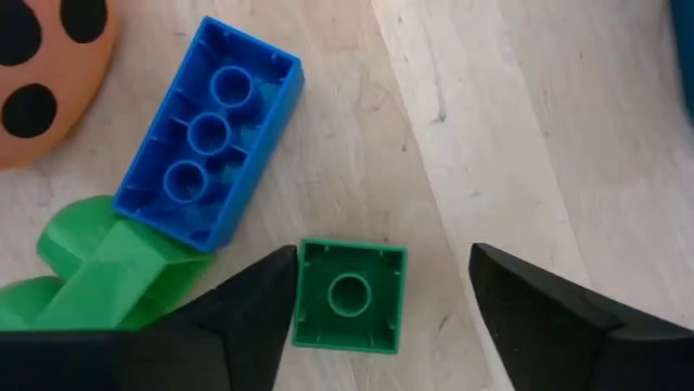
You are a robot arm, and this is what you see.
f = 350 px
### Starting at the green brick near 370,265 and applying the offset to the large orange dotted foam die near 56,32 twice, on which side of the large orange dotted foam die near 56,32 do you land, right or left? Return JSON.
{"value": "left"}

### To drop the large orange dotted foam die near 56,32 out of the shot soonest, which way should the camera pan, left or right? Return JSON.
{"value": "right"}

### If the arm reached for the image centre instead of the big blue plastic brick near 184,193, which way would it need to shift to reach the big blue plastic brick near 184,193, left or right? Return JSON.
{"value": "left"}

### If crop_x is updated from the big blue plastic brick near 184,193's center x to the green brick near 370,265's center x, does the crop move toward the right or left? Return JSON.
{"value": "right"}

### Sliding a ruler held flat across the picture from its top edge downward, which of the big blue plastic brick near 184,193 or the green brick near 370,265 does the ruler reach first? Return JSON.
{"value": "the big blue plastic brick"}

